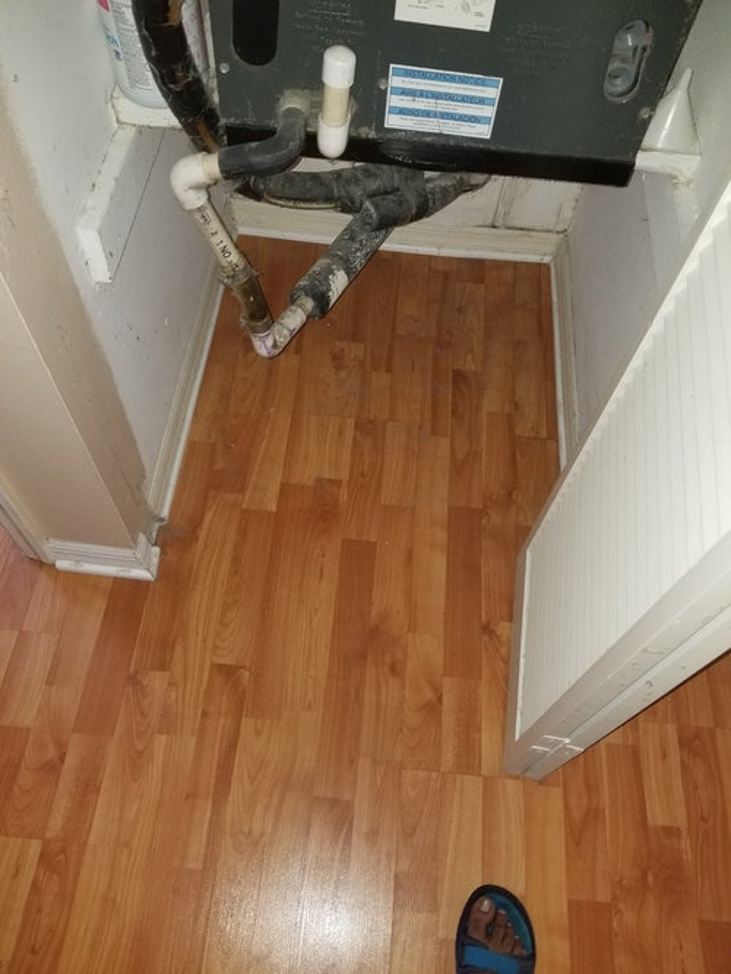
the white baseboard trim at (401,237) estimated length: 1.9 feet
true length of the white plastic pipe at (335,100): 0.4 feet
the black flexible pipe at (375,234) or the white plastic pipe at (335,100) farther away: the black flexible pipe
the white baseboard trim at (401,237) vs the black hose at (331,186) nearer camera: the black hose
